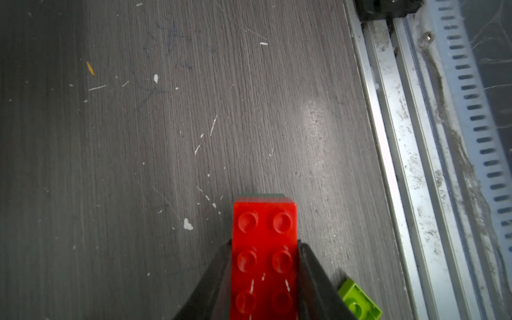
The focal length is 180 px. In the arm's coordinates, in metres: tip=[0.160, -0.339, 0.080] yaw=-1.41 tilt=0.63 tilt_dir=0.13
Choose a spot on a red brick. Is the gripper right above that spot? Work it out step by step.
Red brick: pixel (263, 222)
Spot straight below the gripper: (260, 255)
Error right in the picture ≈ 0.001 m
Error up in the picture ≈ 0.020 m
Picture right, in the arm's axes = (cos(yaw), sin(yaw)) = (cos(-1.41), sin(-1.41)) = (0.160, -0.987)
Picture up, in the arm's axes = (-sin(yaw), cos(yaw)) = (0.987, 0.160)
Move = error right * picture right + error up * picture up = 0.001 * (0.160, -0.987) + 0.020 * (0.987, 0.160) = (0.020, 0.002) m
New position = tip + move = (0.160, -0.339) + (0.020, 0.002) = (0.180, -0.337) m
Distance to move = sqrt(0.020^2 + 0.002^2) = 0.02010 m
Lined up (within 0.02 m)? 0.02010 >= 0.02, so no
